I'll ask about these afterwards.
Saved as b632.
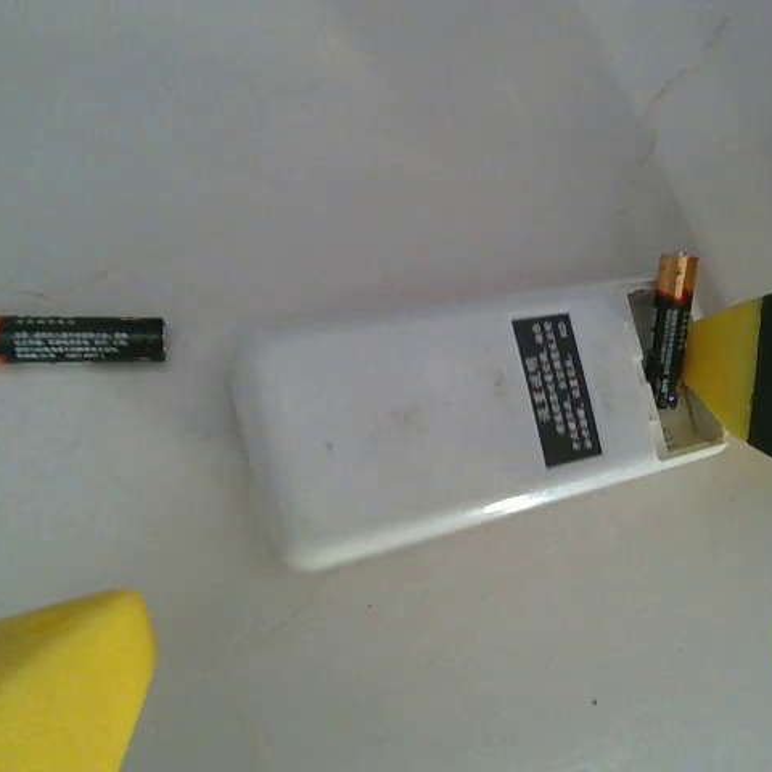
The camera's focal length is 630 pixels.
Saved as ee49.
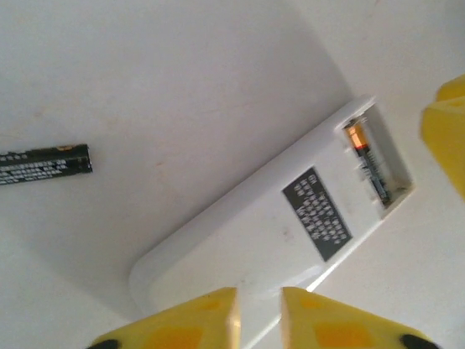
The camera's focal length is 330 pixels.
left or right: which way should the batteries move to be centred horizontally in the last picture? left
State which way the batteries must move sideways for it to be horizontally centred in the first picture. right
